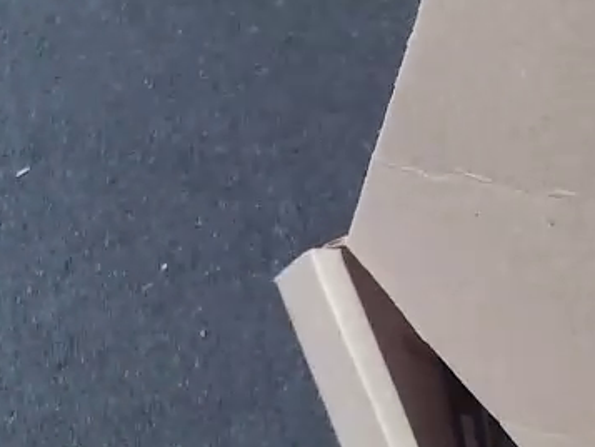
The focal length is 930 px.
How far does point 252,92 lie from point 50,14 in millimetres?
70

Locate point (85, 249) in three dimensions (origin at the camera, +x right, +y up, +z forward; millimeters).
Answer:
(-62, -7, 264)

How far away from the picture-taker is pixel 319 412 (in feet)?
0.869

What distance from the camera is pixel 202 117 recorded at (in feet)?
0.902

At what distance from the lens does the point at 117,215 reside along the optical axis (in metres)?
0.267

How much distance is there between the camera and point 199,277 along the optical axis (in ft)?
0.876

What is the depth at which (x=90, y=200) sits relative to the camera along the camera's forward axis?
26.7 cm

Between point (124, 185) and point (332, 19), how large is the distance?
0.274 feet

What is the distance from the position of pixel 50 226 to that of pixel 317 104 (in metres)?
0.088

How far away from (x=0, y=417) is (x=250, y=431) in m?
0.075

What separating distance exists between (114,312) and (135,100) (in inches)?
2.52

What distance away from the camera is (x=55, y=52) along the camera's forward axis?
0.896 ft

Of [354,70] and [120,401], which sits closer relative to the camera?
[120,401]

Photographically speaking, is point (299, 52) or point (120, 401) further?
point (299, 52)

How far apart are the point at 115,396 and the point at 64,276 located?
38 millimetres

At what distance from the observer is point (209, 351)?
0.264m

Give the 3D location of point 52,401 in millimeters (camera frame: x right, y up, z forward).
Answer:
(-72, -51, 256)

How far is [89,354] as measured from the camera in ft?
0.852

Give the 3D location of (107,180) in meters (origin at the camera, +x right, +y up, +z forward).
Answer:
(-0.056, 0.013, 0.269)

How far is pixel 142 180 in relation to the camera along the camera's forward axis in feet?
0.885
